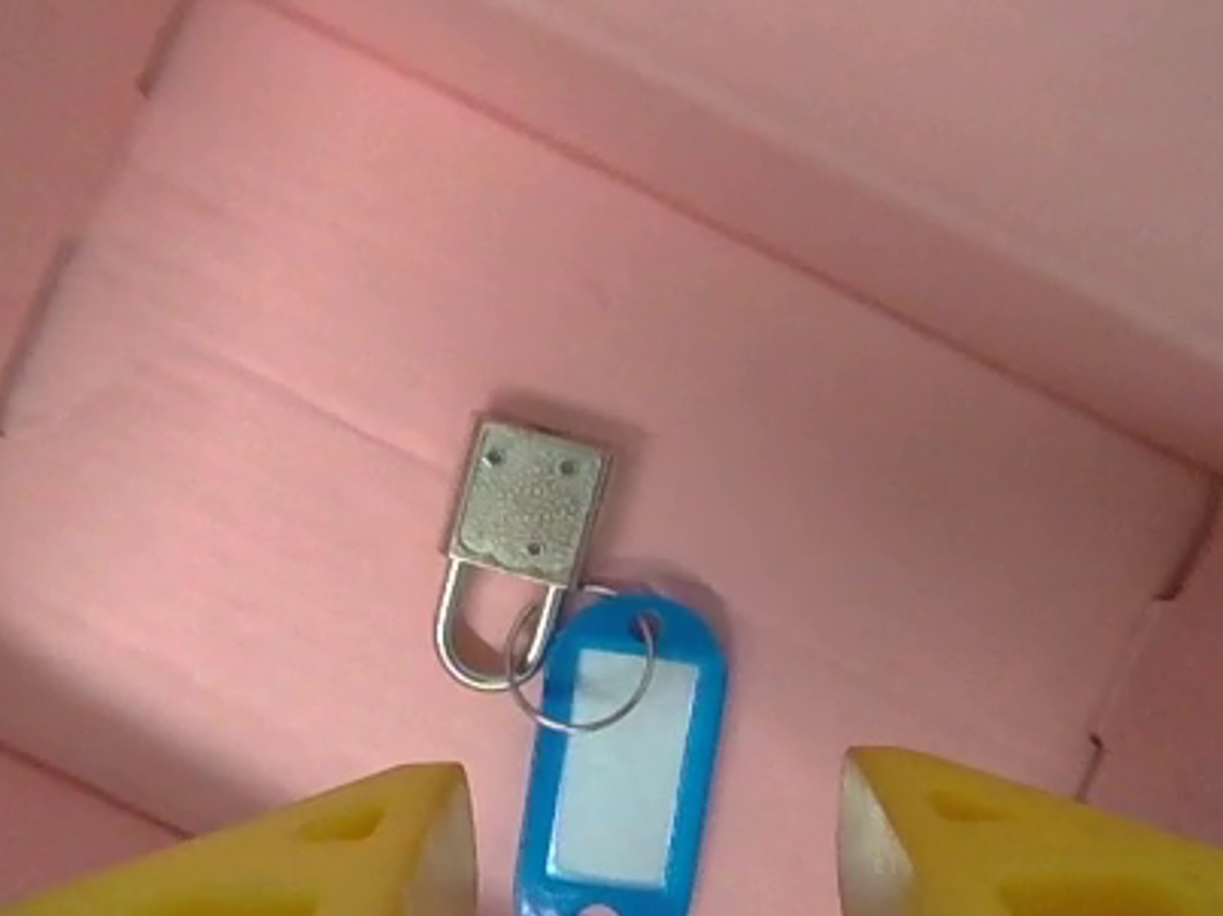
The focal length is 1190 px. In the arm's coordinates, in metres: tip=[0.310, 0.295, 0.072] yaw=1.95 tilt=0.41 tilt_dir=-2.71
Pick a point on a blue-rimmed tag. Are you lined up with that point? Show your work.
Blue-rimmed tag: at (617, 796)
Where the gripper would land: (663, 642)
Gap right in the image: about -0.006 m
Gap up in the image: about -0.019 m
Image right, in the arm's axes = (cos(yaw), sin(yaw)) = (cos(1.95), sin(1.95)) = (-0.370, 0.929)
Image up, in the arm's axes = (-sin(yaw), cos(yaw)) = (-0.929, -0.370)
Move = gap right * image right + gap up * image up = -0.006 * (-0.370, 0.929) + (-0.019) * (-0.929, -0.370) = (0.020, 0.001) m
New position = tip + move = (0.310, 0.295) + (0.020, 0.001) = (0.330, 0.296) m
Length of the move = sqrt(0.020^2 + 0.001^2) = 0.02002 m
Lined up (within 0.02 m)? 0.02002 >= 0.02, so no
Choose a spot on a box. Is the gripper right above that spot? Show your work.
Box: at (839, 83)
Where the gripper would land: (663, 642)
Gap right in the image: about 0.017 m
Gap up in the image: about 0.058 m
Image right, in the arm's axes = (cos(yaw), sin(yaw)) = (cos(1.95), sin(1.95)) = (-0.370, 0.929)
Image up, in the arm's axes = (-sin(yaw), cos(yaw)) = (-0.929, -0.370)
Move = gap right * image right + gap up * image up = 0.017 * (-0.370, 0.929) + 0.058 * (-0.929, -0.370) = (-0.060, -0.006) m
New position = tip + move = (0.310, 0.295) + (-0.060, -0.006) = (0.250, 0.289) m
Length of the move = sqrt((-0.060)^2 + (-0.006)^2) = 0.060 m
Lined up (within 0.02 m)? 0.060 >= 0.02, so no
